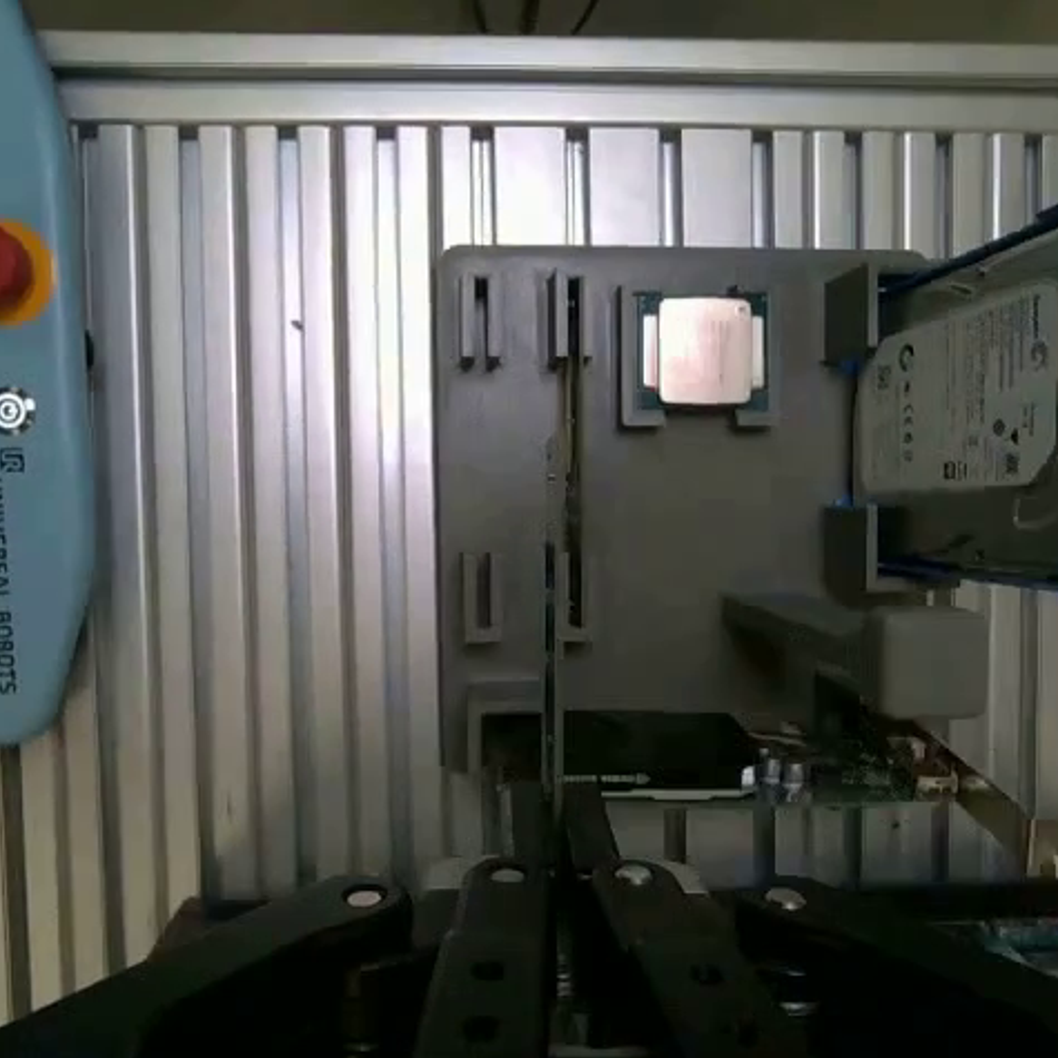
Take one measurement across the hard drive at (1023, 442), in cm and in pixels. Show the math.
Physical size ≈ 10.0 cm
Endpoints: (1021, 245), (1025, 577)
Size in pixels = √((1025 - 1021)² + (577 - 245)²) = 332 px
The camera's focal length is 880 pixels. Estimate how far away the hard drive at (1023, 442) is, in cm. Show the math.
Depth = focal length × physical size / size in pixels = 880 × 10.0 / 332 = 26.5 cm
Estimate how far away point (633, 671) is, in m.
0.365
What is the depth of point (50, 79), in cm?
31.7
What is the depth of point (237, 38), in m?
0.355
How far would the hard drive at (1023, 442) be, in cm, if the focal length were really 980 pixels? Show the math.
Depth = focal length × physical size / size in pixels = 980 × 10.0 / 332 = 29.5 cm
